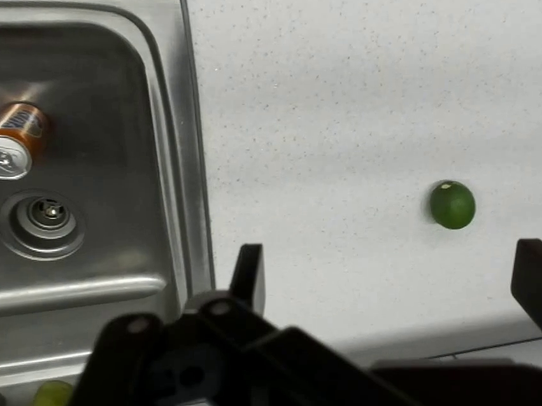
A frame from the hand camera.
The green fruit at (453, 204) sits 594 millimetres from the camera.
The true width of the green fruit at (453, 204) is 61 millimetres.
